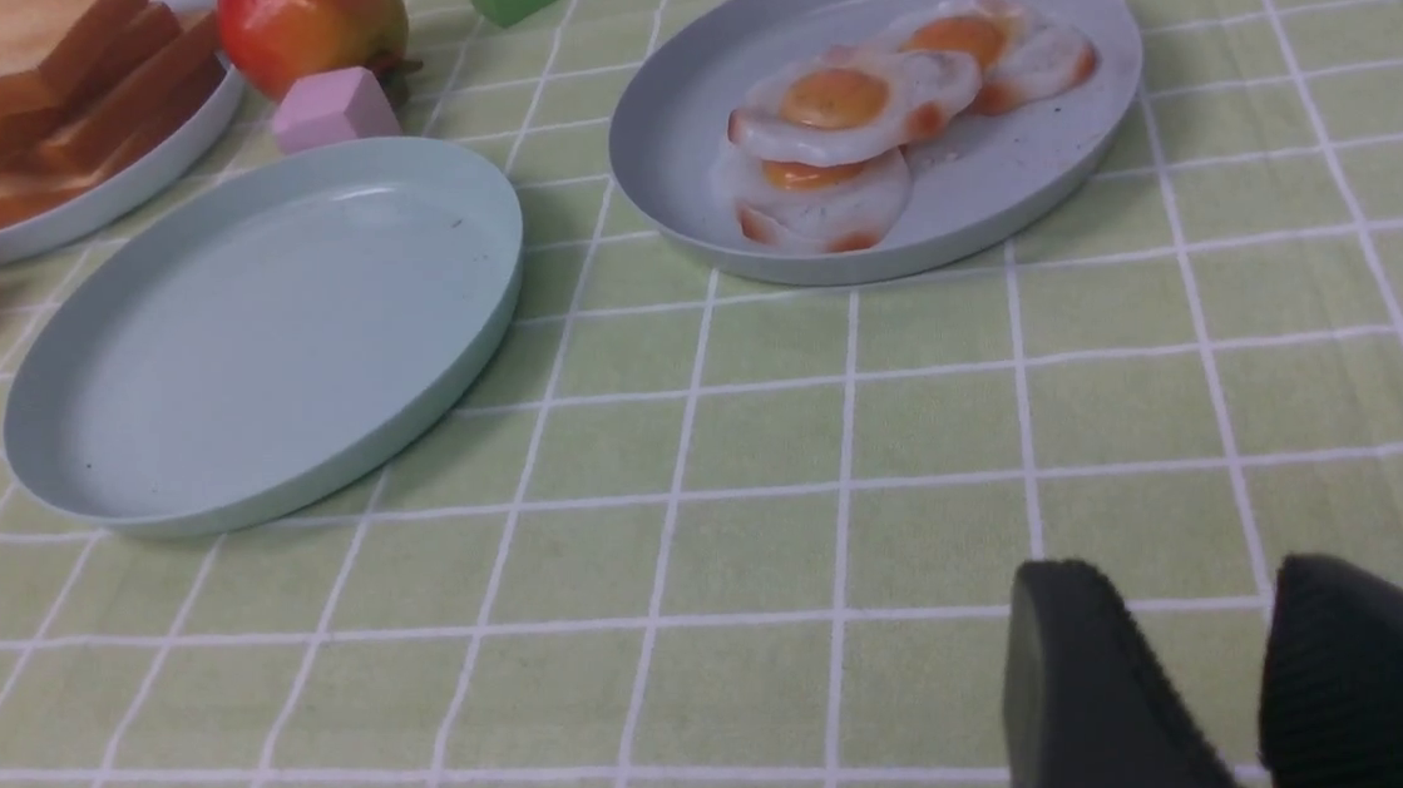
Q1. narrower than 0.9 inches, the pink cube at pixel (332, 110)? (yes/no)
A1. no

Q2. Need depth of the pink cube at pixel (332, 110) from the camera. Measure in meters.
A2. I'd say 0.452 meters.

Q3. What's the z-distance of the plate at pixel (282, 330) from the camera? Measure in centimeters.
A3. I'd estimate 41.5 centimeters.

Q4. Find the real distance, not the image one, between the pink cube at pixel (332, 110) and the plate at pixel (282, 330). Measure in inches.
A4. Somewhere around 3.8 inches.

